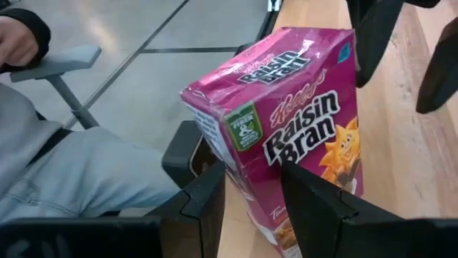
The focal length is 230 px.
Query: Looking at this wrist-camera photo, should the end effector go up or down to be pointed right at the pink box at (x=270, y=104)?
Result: That's a move up.
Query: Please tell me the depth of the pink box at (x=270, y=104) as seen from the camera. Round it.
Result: I'd say 9 cm.
